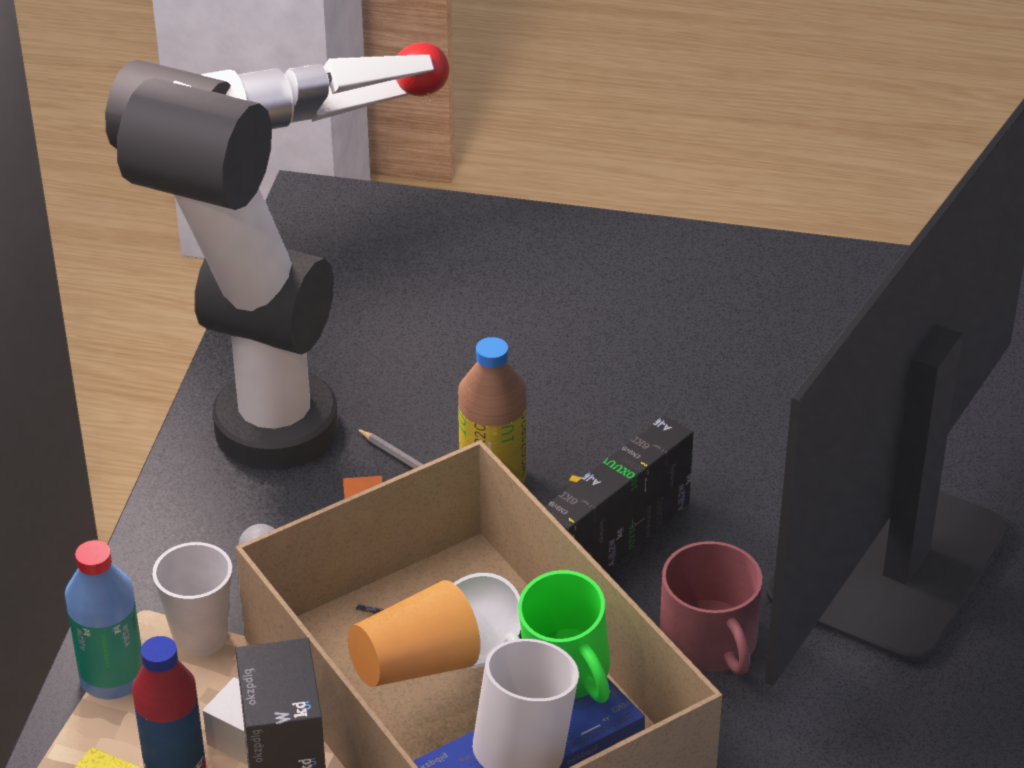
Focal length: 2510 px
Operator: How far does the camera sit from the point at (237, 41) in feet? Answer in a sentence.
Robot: I'd say 12.1 feet.
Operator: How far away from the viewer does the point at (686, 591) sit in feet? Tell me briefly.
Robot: Approximately 7.7 feet.
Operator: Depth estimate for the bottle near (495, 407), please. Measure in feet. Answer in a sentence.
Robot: The bottle near (495, 407) sits about 7.8 feet away.
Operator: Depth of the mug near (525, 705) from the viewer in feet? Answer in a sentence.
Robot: That's 6.7 feet.
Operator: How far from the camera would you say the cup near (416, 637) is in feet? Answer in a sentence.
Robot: The camera is 7.0 feet from the cup near (416, 637).
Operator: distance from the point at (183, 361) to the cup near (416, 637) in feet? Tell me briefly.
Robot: Close to 5.6 feet.
